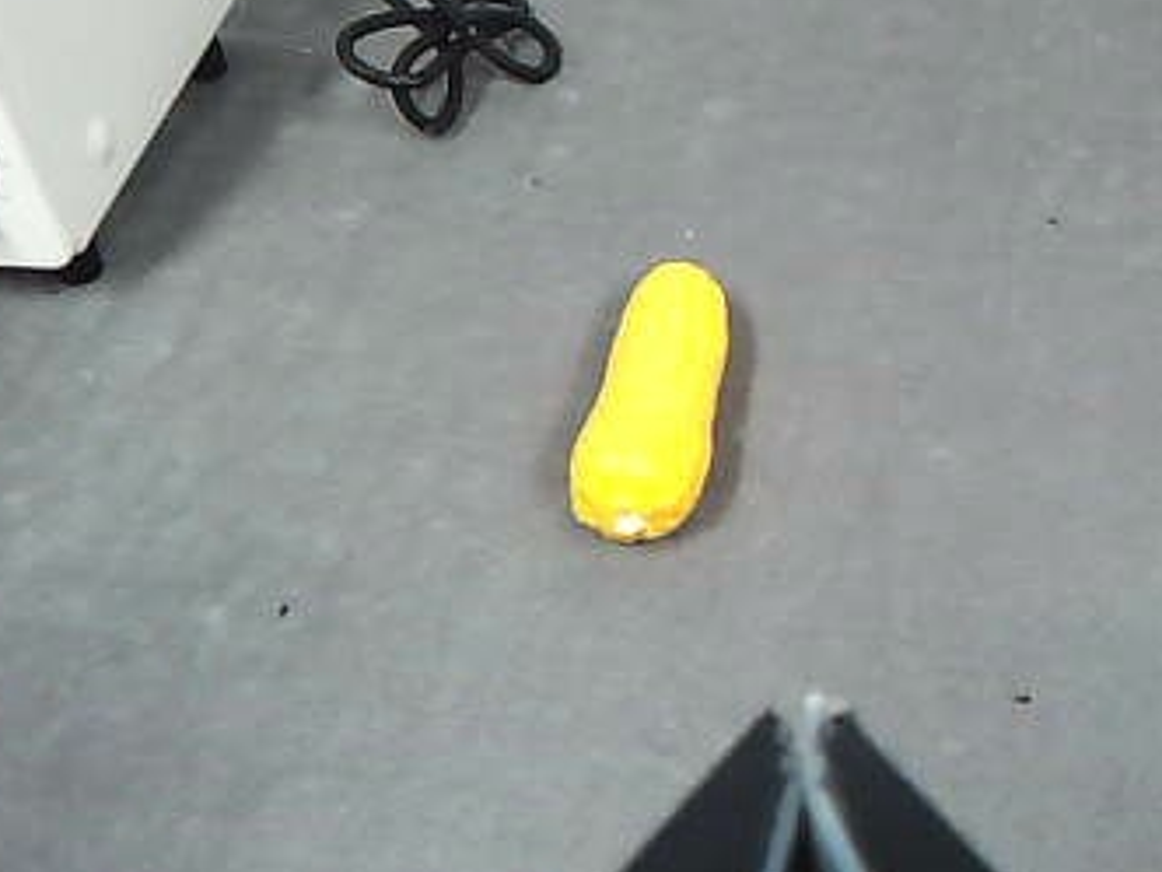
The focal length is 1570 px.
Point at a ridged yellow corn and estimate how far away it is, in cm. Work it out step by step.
Position in the image: (649, 400)
Endpoints: (599, 384), (718, 424)
Span in the image = sqrt((718 - 599)^2 + (424 - 384)^2) = 126 px
Physical span: about 4.4 cm
Depth = focal length * physical span / span in the image = 1570 * 4.4 / 126 = 54.8 cm
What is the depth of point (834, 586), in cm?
53.2
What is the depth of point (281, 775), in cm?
48.1
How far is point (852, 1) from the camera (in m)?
0.776
